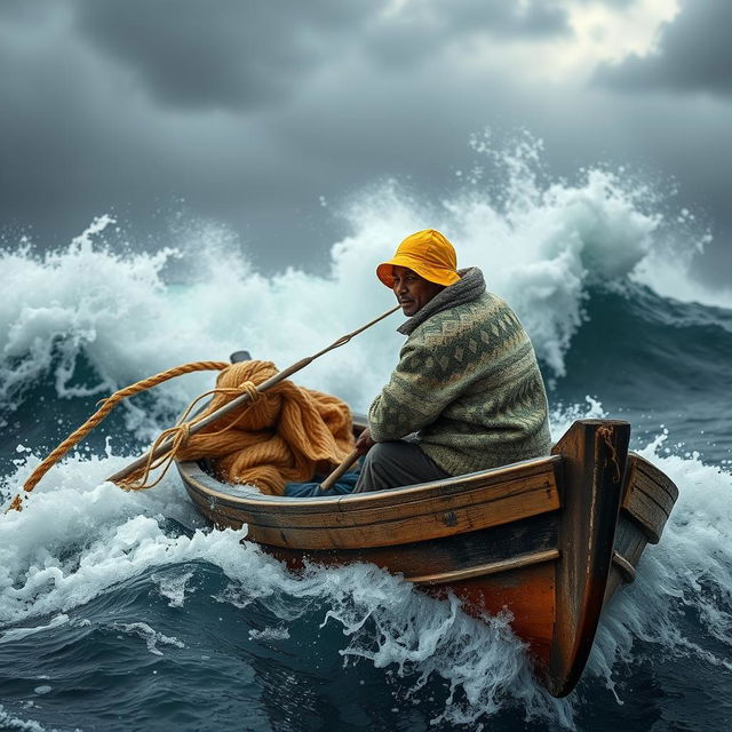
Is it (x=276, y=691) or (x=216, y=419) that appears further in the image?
(x=216, y=419)

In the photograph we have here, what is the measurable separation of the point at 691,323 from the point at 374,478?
796cm

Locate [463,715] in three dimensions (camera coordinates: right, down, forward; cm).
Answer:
(38, 134, 335)

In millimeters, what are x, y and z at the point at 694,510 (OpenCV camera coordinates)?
(1858, 817, 4922)

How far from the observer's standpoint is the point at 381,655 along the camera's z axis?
145 inches

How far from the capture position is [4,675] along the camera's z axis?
3.54m

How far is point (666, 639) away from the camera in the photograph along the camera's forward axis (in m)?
4.01

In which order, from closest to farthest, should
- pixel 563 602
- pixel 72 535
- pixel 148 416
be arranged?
pixel 563 602, pixel 72 535, pixel 148 416

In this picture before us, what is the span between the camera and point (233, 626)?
398 cm

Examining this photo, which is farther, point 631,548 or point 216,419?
point 216,419

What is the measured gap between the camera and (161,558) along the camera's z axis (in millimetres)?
4500

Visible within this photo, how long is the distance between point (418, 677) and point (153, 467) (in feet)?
8.67

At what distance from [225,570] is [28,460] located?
2558 mm

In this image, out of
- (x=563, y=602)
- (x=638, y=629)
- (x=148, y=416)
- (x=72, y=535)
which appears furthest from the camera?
(x=148, y=416)

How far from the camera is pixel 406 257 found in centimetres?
379

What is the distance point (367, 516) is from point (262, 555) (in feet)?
3.22

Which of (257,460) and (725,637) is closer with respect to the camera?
(725,637)

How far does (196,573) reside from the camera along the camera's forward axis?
14.3 ft

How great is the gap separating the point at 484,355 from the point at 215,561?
1.82 meters

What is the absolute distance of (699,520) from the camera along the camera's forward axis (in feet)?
15.8

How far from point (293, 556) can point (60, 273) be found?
21.9ft

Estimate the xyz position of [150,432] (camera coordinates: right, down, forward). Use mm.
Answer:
(-2166, 672, 8750)

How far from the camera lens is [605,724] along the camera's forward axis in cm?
336
